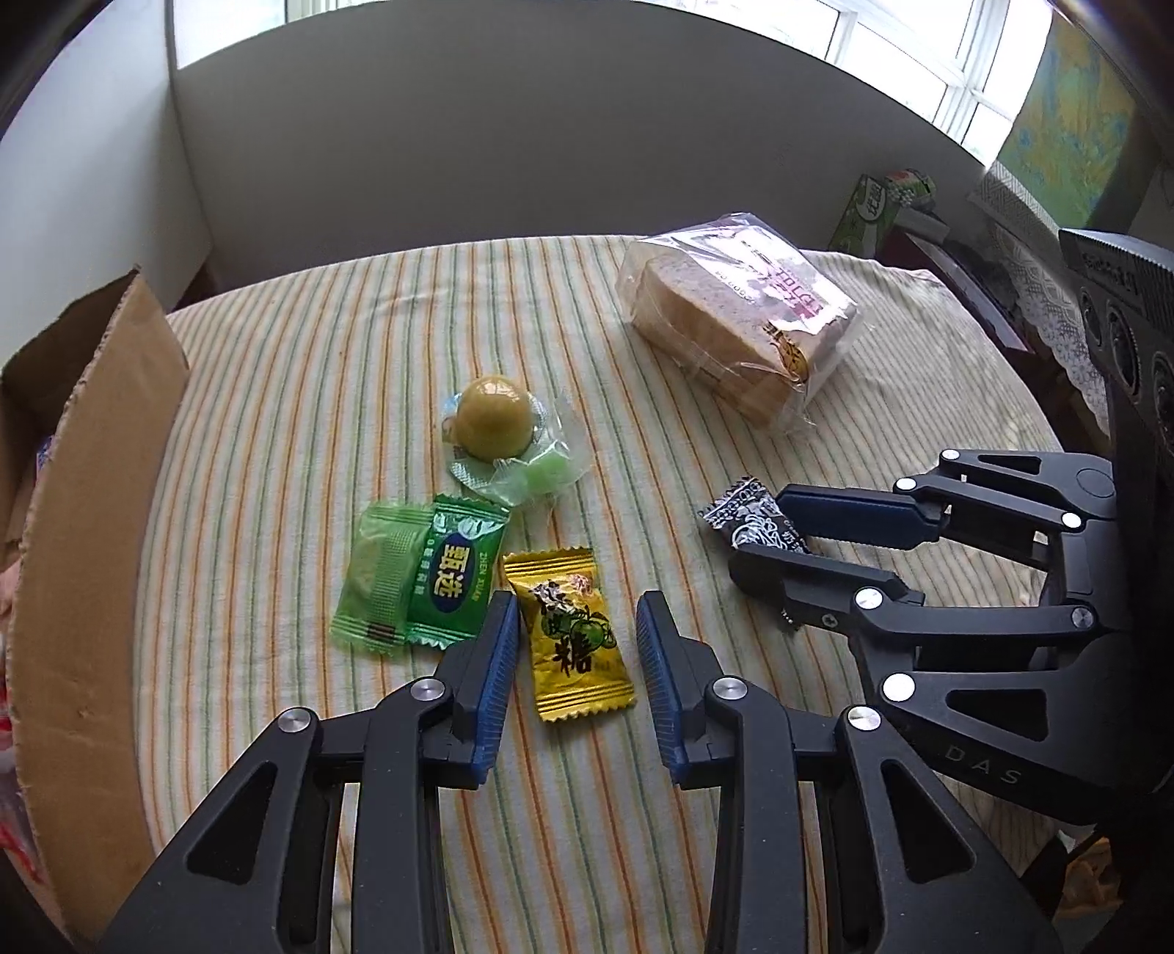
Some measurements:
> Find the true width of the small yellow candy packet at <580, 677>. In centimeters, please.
2.2 cm.
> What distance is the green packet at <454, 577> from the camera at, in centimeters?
12.3 cm.
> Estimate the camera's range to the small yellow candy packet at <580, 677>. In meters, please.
0.111 m.
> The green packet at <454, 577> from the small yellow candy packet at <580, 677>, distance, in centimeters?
4.5 cm.
